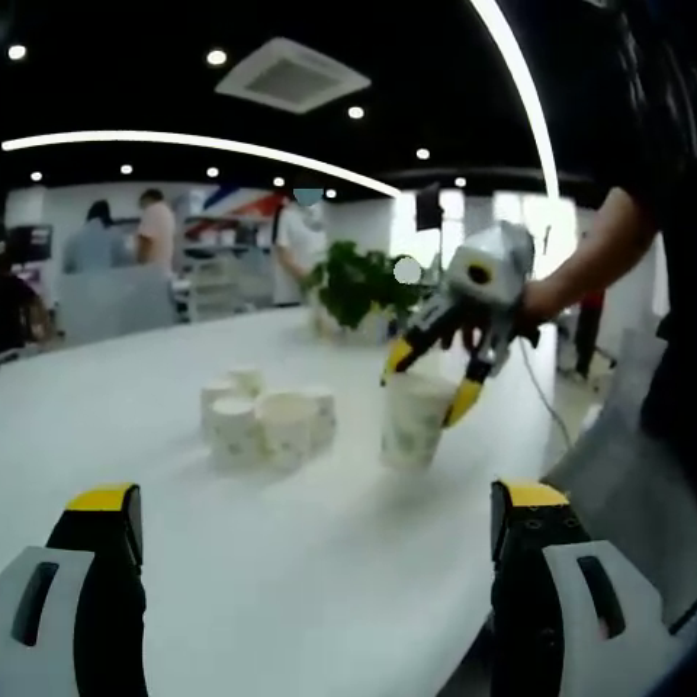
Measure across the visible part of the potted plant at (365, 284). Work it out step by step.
Real span ≈ 25.9 cm
Endpoints: (332, 320), (391, 257)
Apparent span = √((391 − 332)² + (320 − 257)²) = 86 px
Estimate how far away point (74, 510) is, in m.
0.071
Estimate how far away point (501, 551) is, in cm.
6.8
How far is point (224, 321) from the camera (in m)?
1.251
